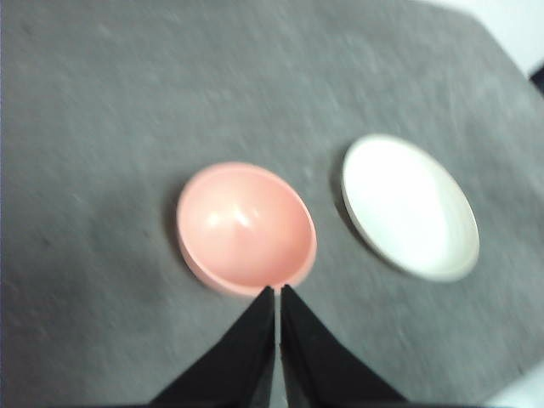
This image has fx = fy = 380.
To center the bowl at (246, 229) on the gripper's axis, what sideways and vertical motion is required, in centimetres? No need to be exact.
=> 3 cm left, then 8 cm down
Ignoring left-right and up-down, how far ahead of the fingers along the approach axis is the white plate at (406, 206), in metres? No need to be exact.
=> 0.36 m
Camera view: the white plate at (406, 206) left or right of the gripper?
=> right
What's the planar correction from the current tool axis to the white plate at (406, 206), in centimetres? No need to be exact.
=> 16 cm right, then 11 cm down
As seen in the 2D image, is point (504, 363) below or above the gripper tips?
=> below
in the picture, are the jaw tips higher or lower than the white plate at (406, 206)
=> lower
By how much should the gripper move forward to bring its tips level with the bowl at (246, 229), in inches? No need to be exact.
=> 9 in
